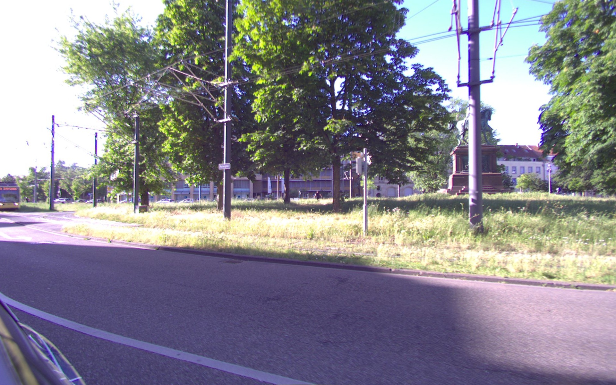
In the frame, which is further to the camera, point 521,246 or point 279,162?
point 279,162

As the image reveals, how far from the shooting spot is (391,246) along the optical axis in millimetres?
9571

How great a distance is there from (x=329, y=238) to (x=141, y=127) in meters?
20.1

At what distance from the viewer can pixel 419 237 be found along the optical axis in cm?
1051

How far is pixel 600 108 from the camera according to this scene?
16044mm

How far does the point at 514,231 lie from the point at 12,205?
49.6m

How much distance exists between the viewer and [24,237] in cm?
1318

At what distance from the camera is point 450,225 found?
1091 cm

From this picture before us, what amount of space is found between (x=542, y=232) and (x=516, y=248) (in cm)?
165

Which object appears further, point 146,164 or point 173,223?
point 146,164

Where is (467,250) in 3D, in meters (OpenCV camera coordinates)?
(4.55, 1.59, 8.89)

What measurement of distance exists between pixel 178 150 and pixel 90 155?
459 inches

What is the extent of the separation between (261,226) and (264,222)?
610mm

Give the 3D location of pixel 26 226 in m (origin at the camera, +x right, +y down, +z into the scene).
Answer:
(-16.10, 2.01, 18.63)

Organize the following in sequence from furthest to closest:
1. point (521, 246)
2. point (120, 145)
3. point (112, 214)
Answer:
point (120, 145) → point (112, 214) → point (521, 246)

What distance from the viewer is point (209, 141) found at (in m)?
20.8

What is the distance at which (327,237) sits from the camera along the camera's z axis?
1146 centimetres

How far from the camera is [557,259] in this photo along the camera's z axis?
7232mm

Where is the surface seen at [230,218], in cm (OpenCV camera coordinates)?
(-355, 130, 1562)

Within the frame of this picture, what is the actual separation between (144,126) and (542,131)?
3094 centimetres

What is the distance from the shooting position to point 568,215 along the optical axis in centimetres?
1132

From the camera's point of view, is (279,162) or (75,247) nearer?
(75,247)

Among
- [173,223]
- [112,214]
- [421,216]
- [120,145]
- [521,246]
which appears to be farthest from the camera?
[120,145]
